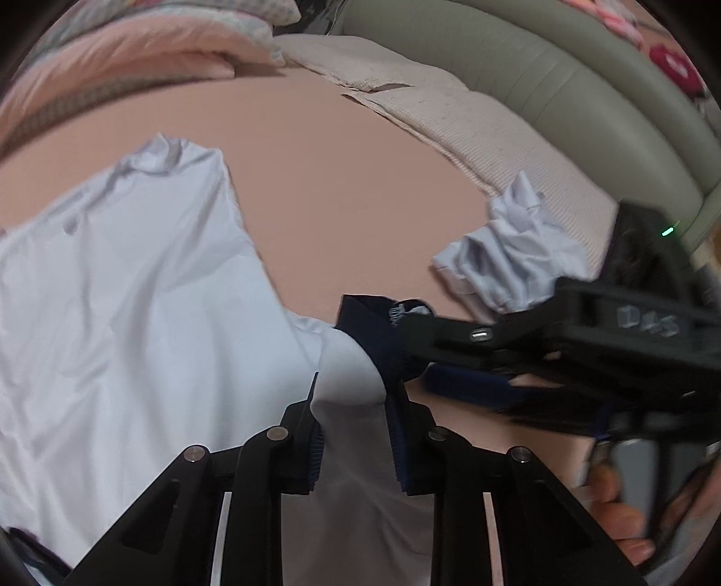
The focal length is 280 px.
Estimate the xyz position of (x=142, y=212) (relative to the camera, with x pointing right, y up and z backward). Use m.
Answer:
(-0.175, 0.078, -0.167)

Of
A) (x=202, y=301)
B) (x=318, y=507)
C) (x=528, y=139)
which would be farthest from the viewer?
(x=528, y=139)

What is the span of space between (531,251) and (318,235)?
158 mm

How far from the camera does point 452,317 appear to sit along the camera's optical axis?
0.679 feet

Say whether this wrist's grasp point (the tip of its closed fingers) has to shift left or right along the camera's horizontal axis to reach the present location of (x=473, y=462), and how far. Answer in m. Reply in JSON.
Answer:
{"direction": "right", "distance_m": 0.032}

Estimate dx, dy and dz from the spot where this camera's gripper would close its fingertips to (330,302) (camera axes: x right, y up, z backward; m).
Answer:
(-0.017, 0.038, -0.052)

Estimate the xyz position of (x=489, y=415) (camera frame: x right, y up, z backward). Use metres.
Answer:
(0.095, -0.077, -0.169)

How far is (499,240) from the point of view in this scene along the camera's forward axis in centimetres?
17.6

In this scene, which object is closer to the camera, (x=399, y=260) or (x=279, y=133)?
(x=399, y=260)

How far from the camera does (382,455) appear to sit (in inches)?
4.42

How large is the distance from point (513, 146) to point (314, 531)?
0.596 meters

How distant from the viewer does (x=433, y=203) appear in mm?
288

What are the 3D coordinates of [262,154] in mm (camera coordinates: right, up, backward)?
(-100, 163, -250)

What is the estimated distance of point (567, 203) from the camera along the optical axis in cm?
33.7

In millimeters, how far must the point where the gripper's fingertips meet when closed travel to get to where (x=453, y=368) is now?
57

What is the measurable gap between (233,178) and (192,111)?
0.214 meters

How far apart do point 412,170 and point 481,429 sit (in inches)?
11.93

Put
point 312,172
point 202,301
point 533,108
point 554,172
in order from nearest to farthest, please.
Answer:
point 202,301
point 312,172
point 554,172
point 533,108

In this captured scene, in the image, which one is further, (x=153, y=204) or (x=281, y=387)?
(x=153, y=204)

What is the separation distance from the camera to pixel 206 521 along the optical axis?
4.4 centimetres

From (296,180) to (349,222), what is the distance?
7.0 centimetres

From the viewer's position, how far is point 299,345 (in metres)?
0.132

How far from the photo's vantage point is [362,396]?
94mm

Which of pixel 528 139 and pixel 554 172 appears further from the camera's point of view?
pixel 528 139

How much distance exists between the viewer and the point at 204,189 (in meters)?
0.189

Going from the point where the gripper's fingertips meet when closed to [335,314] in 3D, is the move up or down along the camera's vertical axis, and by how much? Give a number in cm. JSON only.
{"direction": "up", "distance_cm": 3.0}

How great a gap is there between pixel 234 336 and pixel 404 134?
1.390 ft
